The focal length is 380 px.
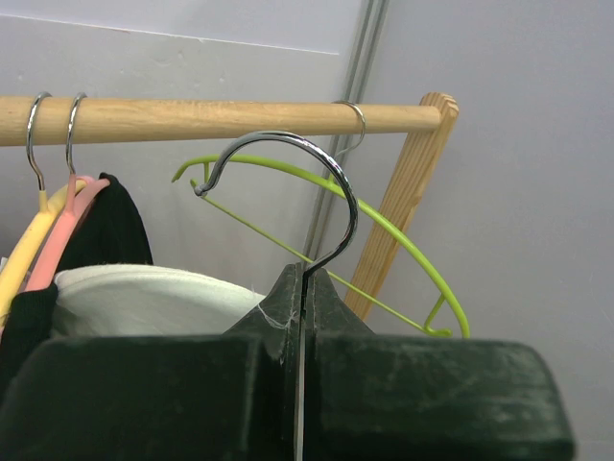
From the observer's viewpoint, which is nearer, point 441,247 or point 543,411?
point 543,411

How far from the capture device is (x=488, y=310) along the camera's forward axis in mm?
622

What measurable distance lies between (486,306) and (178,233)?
0.528m

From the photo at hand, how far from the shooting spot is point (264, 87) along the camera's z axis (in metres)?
0.584

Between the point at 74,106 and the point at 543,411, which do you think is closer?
the point at 543,411

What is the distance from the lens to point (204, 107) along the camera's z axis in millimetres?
270

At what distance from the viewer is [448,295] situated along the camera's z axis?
37.3cm

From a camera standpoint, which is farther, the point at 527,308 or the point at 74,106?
the point at 527,308

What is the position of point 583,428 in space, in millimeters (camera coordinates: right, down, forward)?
(414, 294, 557)

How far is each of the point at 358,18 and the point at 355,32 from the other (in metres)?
0.021

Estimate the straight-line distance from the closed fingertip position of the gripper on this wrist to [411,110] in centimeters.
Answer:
30.6

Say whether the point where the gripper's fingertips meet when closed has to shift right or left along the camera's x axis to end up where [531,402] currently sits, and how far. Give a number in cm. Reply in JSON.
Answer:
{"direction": "right", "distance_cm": 2.1}

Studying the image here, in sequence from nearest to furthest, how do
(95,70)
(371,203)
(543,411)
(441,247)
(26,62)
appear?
(543,411)
(26,62)
(95,70)
(441,247)
(371,203)

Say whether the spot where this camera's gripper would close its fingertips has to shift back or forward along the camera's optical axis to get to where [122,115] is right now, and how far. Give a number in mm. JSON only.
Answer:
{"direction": "forward", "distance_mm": 89}

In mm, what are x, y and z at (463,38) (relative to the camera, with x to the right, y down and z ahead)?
(231, -285, 549)

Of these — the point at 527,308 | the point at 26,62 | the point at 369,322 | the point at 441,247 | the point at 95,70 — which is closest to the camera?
the point at 26,62

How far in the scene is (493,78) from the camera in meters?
0.533

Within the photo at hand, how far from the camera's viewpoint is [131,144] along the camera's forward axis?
19.52 inches

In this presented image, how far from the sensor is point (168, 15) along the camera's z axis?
0.449m

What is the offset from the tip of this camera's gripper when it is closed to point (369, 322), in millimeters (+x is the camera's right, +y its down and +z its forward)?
(140, 180, 677)

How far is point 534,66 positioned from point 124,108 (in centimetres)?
51.0

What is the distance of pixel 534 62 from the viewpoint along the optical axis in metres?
0.492

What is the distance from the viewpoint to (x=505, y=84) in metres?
0.525

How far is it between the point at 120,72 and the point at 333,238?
538 millimetres

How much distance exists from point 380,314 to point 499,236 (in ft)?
1.014

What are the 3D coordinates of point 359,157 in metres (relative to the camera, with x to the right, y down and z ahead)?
(0.103, -0.147, 0.745)

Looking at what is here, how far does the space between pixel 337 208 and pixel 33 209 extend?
0.544 meters
